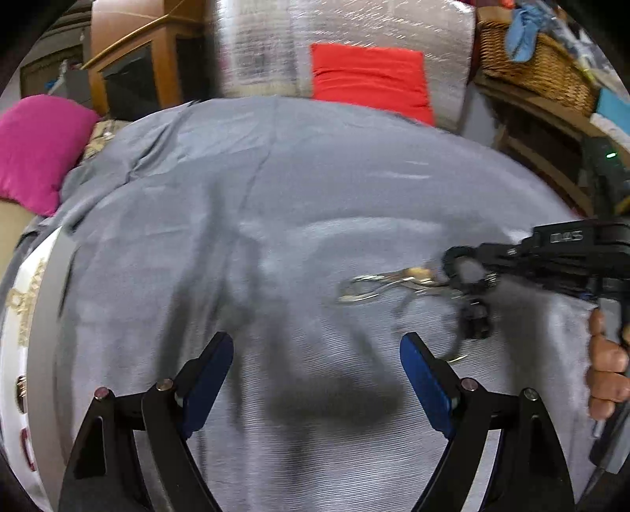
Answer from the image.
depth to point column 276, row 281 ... 19.8 cm
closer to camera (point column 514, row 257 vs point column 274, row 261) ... point column 514, row 257
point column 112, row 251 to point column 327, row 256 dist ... 25.1 cm
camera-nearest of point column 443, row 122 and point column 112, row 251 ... point column 112, row 251
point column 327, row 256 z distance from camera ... 21.2 cm
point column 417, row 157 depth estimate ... 36.5 cm
